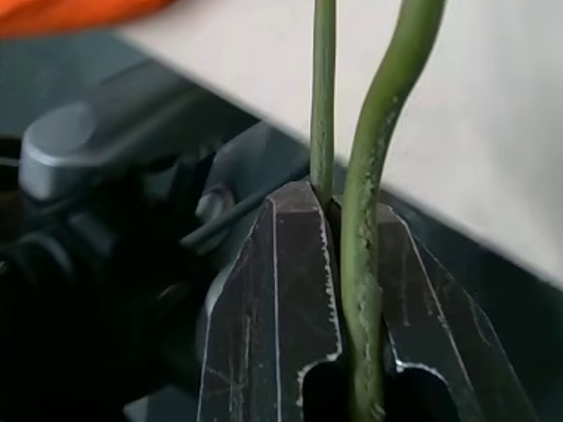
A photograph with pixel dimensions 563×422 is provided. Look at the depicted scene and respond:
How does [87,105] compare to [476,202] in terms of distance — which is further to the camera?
[87,105]

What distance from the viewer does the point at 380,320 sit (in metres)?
0.065

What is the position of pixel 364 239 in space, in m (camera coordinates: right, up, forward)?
(0.010, -0.003, 0.068)

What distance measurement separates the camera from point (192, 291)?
0.396 metres

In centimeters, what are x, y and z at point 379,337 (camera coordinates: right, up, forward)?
(1.0, -1.3, 6.4)

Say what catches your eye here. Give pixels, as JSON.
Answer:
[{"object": "wire", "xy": [386, 95]}]

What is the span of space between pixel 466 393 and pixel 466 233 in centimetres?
11.6

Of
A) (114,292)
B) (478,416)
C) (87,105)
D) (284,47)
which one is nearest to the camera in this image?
(478,416)

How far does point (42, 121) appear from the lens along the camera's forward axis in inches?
18.65

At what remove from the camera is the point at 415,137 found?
0.174m

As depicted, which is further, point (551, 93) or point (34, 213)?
point (34, 213)

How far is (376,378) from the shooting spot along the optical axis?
0.205 feet

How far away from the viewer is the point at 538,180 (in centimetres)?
15.6

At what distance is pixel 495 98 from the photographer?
0.160m

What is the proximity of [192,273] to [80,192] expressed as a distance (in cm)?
10.4

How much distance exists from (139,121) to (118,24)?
251mm

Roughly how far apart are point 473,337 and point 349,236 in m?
0.017

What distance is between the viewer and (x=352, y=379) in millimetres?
62
